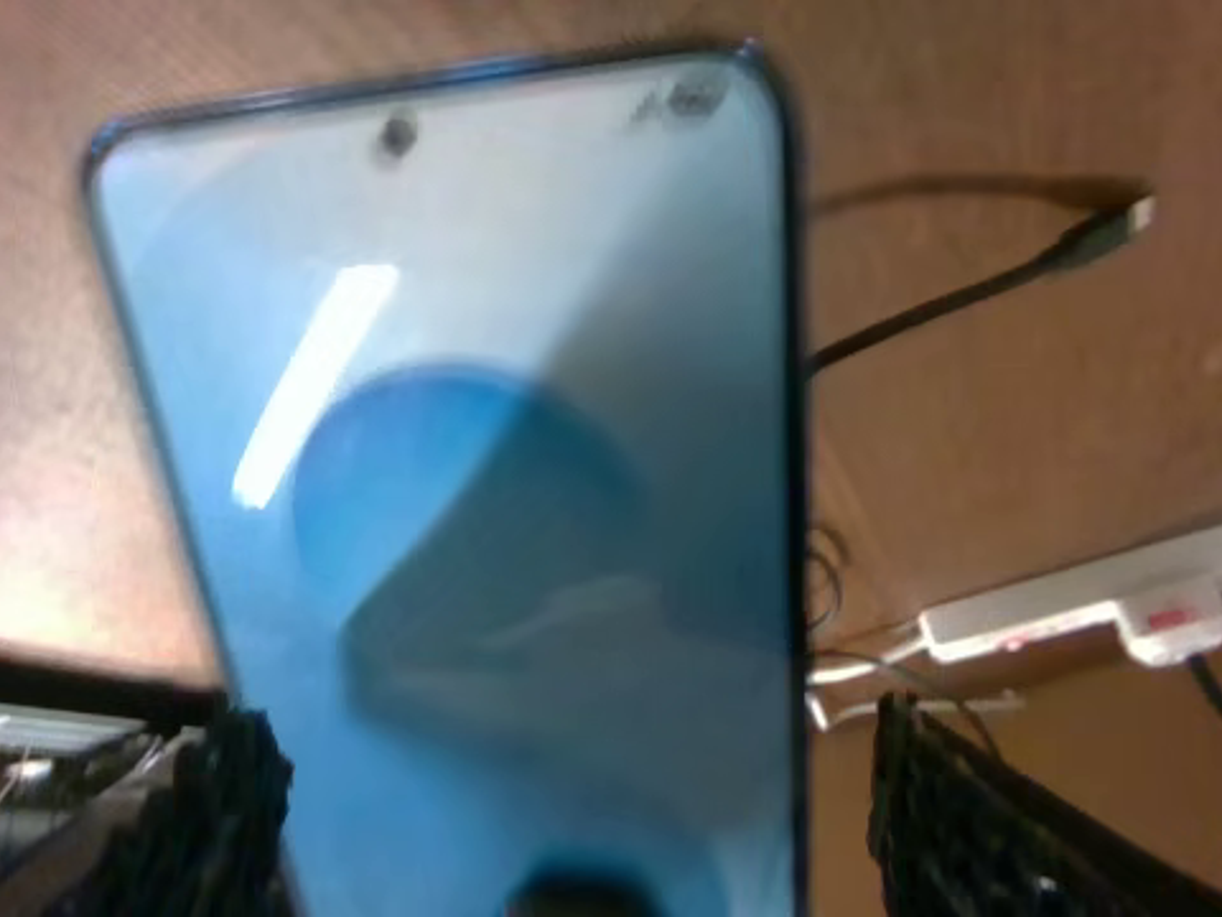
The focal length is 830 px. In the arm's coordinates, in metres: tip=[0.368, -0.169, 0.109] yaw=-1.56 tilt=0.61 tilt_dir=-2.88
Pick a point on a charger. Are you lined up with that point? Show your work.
Charger: pixel (1088, 243)
Where the gripper would land if it went straight down: (472, 95)
Offset right in the picture: about 0.154 m
Offset up in the picture: about -0.058 m
Picture right, in the arm's axes = (cos(yaw), sin(yaw)) = (cos(-1.56), sin(-1.56)) = (0.011, -1.000)
Picture up, in the arm's axes = (-sin(yaw), cos(yaw)) = (1.000, 0.011)
Move = offset right * picture right + offset up * picture up = 0.154 * (0.011, -1.000) + (-0.058) * (1.000, 0.011) = (-0.056, -0.155) m
Goal = tip + move = (0.368, -0.169) + (-0.056, -0.155) = (0.312, -0.324) m
Length of the move = sqrt((-0.056)^2 + (-0.155)^2) = 0.165 m
Lined up (within 0.02 m)? 0.165 >= 0.02, so no
